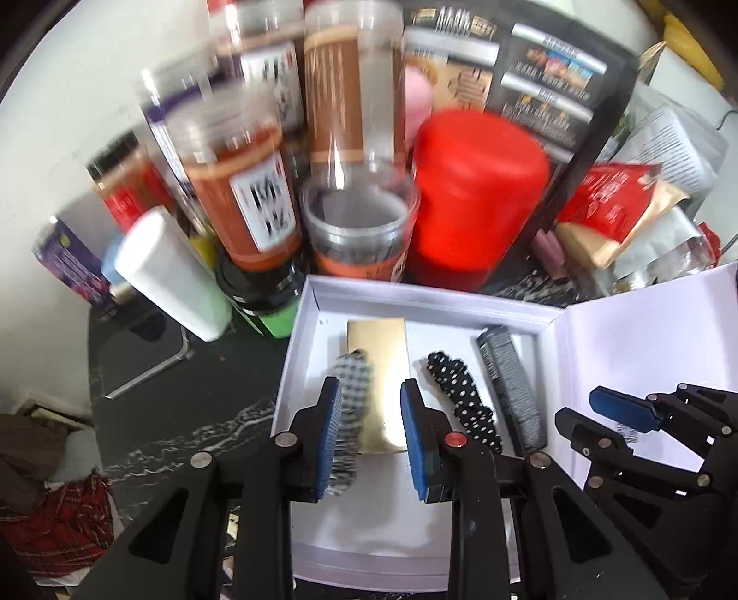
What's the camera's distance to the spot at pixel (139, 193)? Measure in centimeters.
18.4

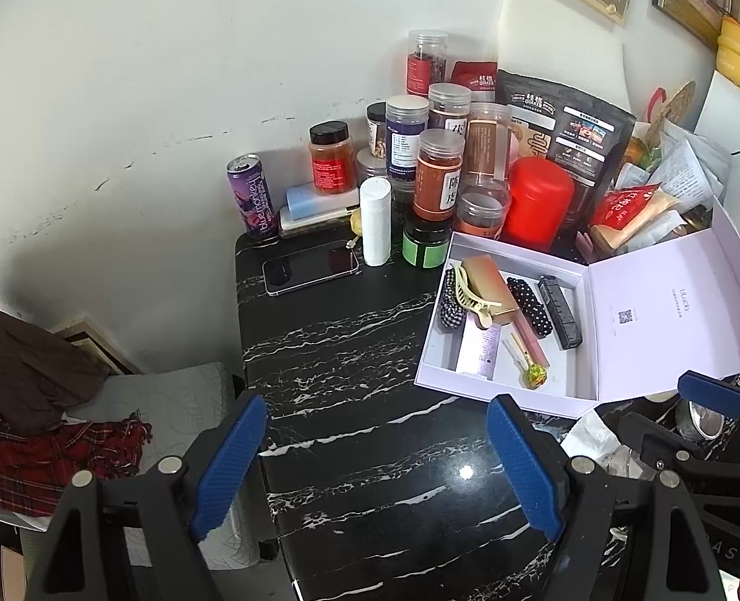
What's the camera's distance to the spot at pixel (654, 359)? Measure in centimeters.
27.8

